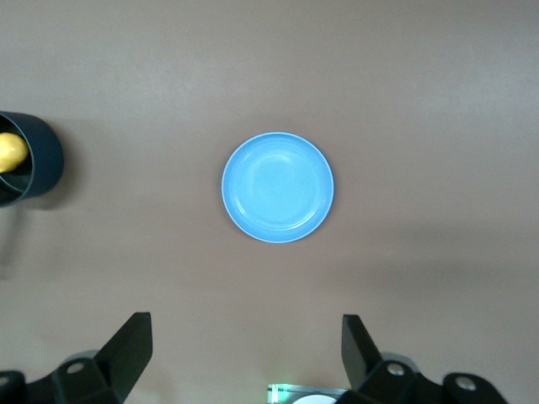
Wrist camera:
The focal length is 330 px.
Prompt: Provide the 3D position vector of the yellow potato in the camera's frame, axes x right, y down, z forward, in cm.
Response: (-44.7, -9.7, 56.0)

